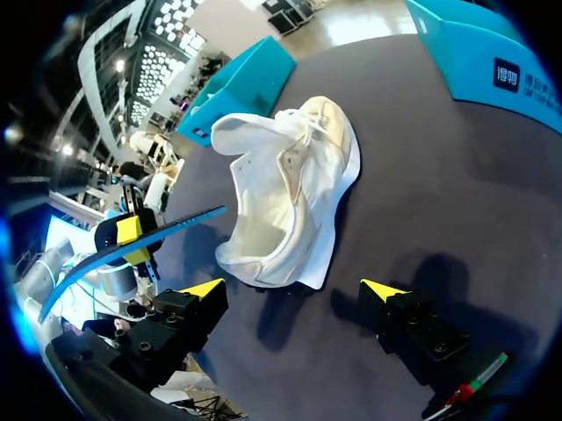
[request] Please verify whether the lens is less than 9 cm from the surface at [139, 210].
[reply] No
